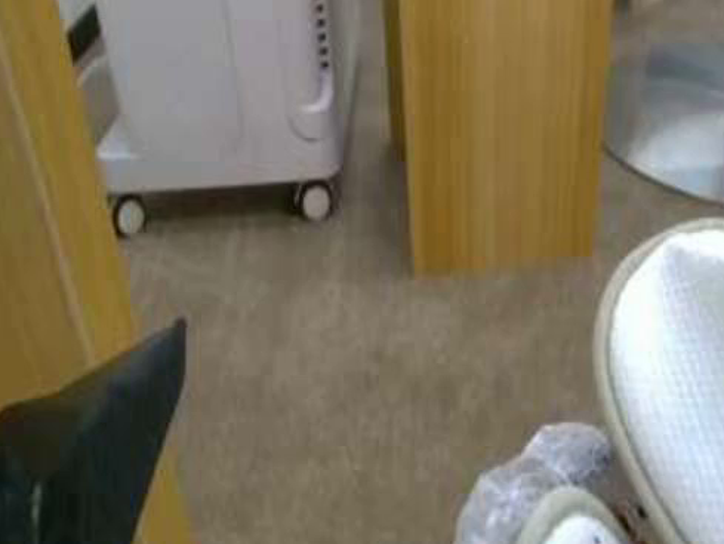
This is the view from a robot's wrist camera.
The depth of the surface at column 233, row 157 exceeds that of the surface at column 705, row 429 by 79 centimetres.
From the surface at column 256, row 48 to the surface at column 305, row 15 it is 8 centimetres.
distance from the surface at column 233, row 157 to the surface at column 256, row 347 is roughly 27 centimetres
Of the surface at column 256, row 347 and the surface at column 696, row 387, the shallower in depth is the surface at column 696, row 387.
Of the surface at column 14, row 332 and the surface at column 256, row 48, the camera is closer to the surface at column 14, row 332.
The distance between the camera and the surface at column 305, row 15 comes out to 98 centimetres.
